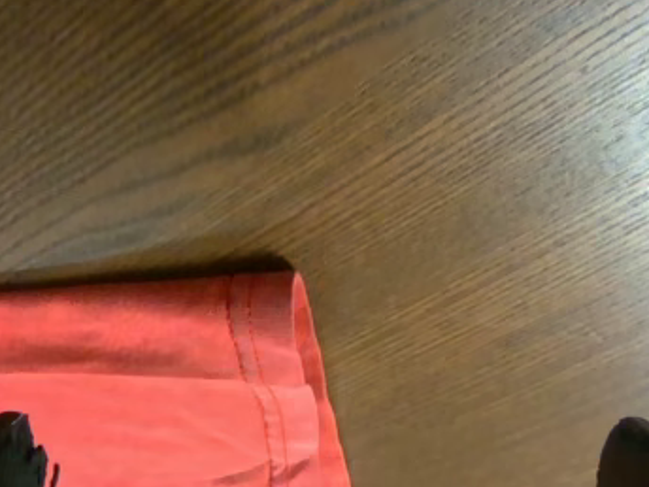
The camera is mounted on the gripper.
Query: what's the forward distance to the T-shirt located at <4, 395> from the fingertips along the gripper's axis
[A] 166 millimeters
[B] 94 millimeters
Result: [B]
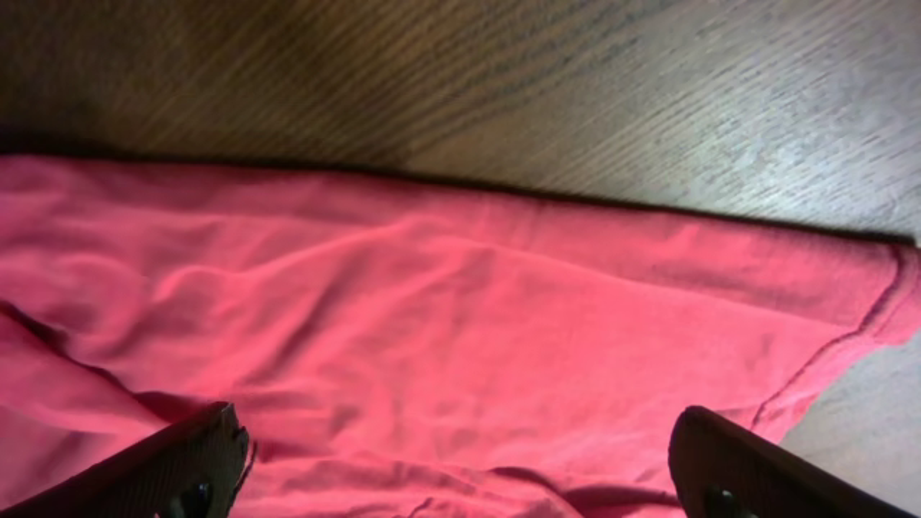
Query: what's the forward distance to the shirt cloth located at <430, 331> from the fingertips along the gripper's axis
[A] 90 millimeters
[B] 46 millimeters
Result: [A]
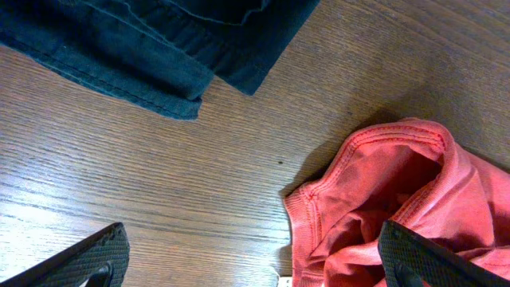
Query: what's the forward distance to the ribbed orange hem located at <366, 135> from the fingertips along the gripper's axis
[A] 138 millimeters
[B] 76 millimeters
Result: [B]
